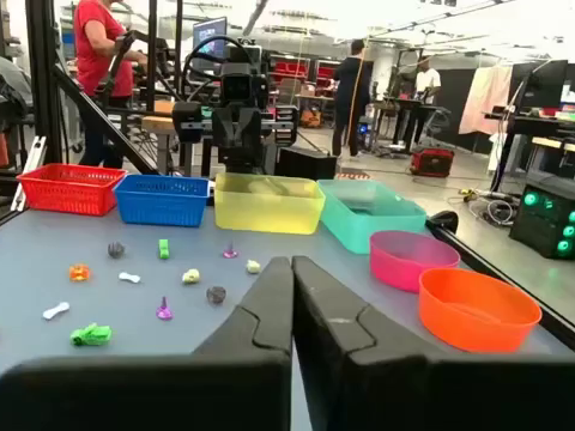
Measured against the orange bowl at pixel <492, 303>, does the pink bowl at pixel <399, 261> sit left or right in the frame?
left
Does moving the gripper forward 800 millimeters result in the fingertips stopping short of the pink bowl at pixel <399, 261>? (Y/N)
N
